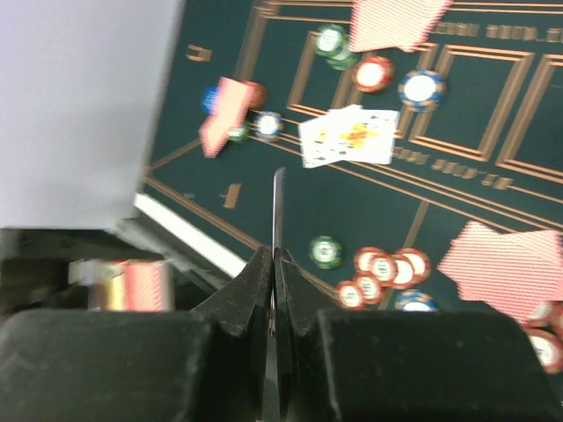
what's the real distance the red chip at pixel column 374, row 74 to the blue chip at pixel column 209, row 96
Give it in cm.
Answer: 30.5 centimetres
